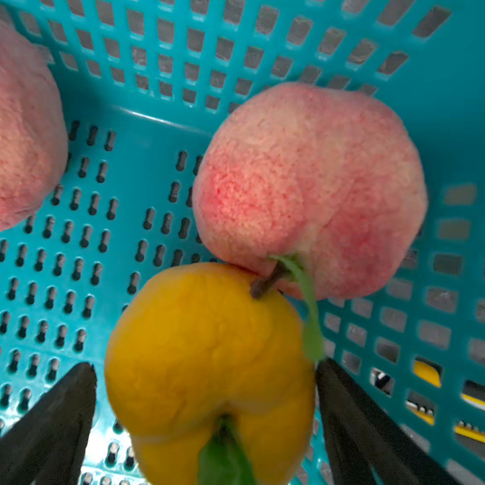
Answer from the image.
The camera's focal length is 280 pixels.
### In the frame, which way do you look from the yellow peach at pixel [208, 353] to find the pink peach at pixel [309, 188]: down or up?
Up

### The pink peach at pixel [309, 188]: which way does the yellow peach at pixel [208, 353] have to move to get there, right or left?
Right

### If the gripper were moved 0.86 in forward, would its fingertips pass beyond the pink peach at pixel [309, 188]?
Yep

